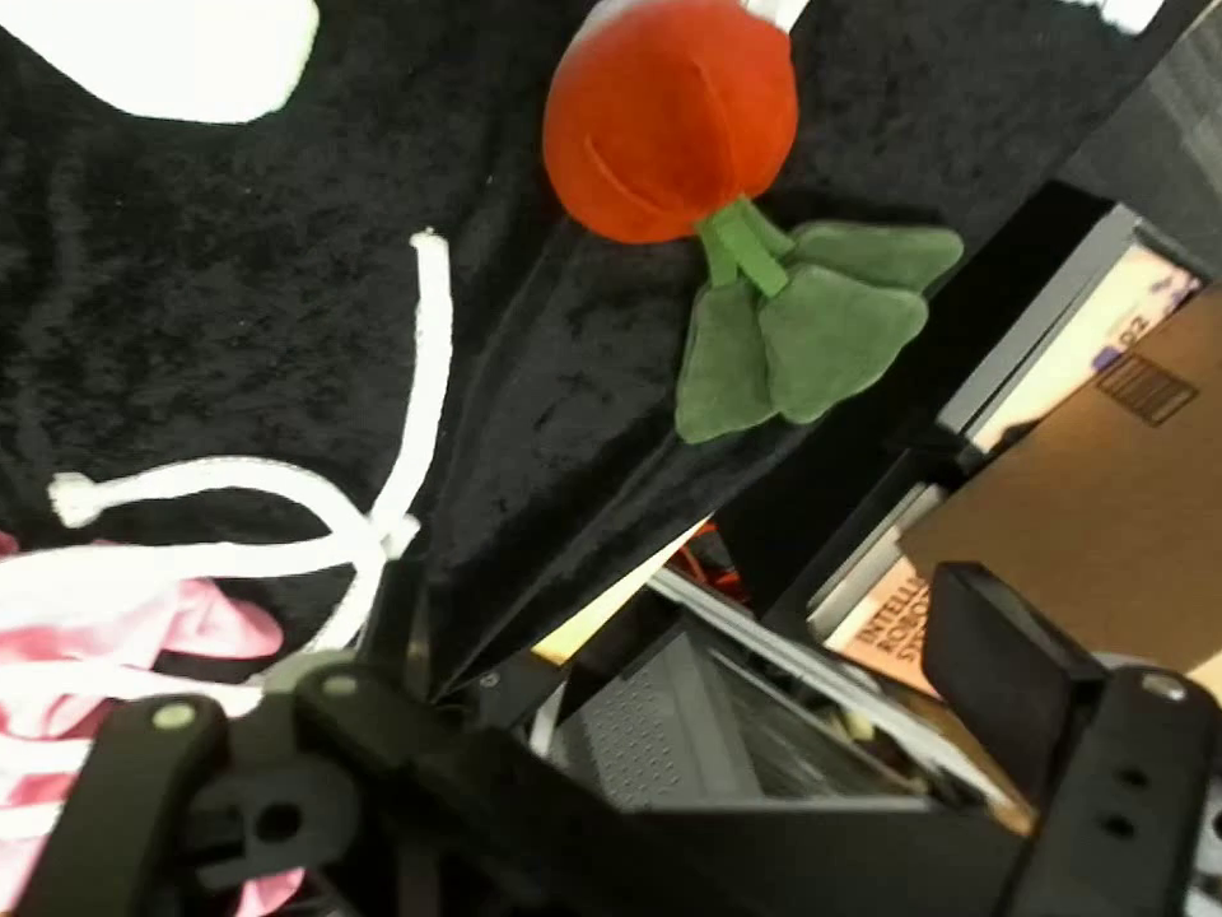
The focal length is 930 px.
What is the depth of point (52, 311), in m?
0.361
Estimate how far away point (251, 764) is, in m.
0.110
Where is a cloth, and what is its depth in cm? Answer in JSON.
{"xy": [180, 619], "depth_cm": 39.0}
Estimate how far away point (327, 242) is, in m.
0.354
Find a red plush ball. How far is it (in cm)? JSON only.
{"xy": [672, 110], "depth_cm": 27.4}
